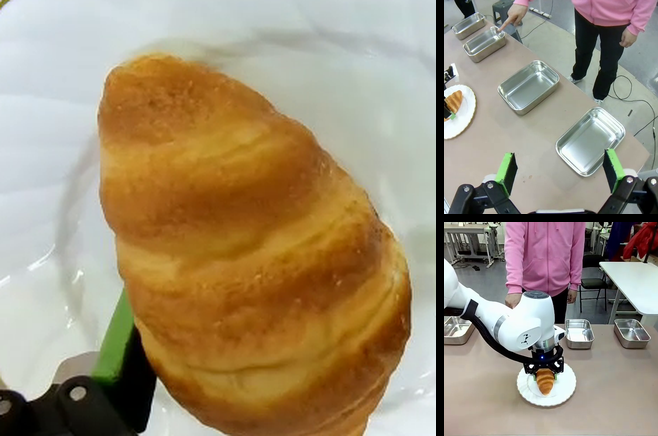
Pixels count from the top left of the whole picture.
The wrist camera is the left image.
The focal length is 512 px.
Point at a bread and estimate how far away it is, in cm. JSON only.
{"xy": [251, 256], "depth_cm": 10.1}
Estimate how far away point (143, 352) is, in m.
0.12
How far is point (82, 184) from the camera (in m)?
0.13
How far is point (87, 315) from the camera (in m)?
0.15
